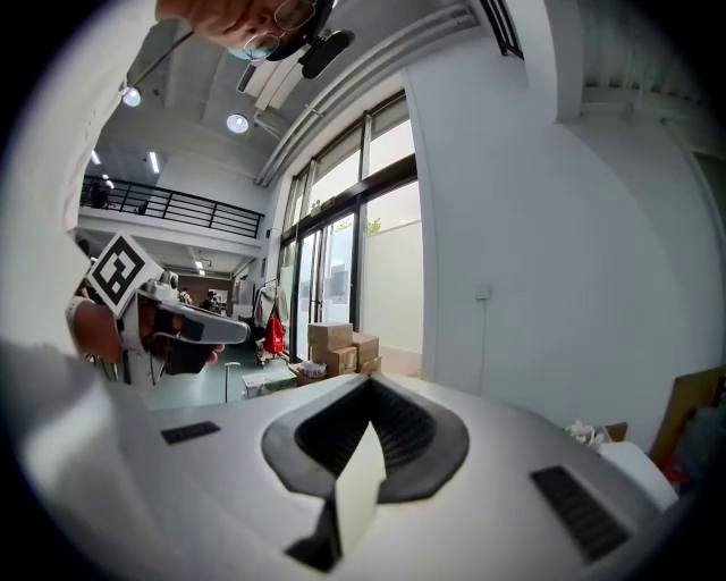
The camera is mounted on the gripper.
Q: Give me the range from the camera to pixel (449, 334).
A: 96.7 cm.
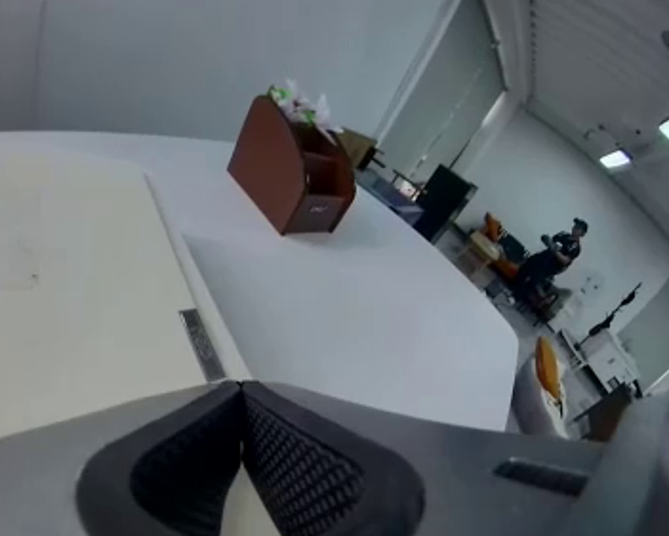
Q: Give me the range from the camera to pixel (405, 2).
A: 120.2 cm.
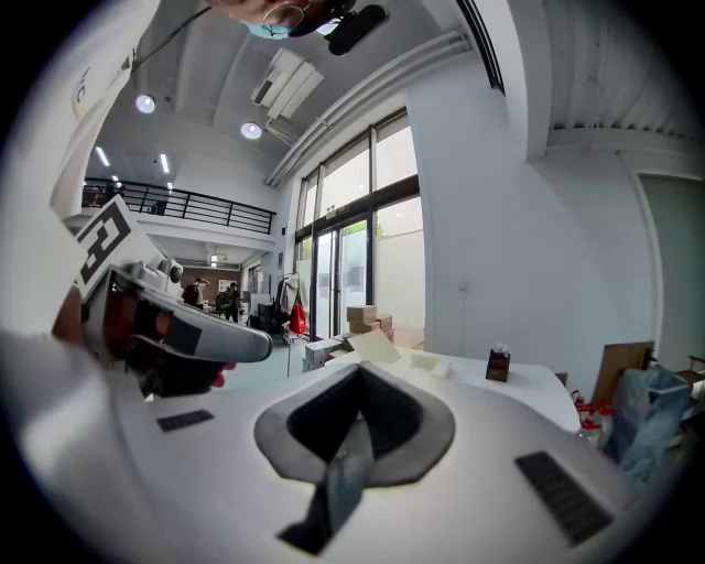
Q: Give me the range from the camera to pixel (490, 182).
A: 118.8 cm.
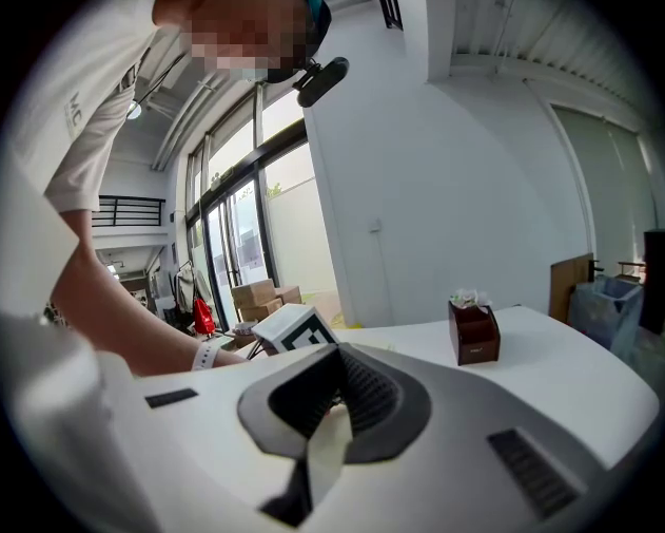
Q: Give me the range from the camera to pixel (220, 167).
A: 233.5 cm.
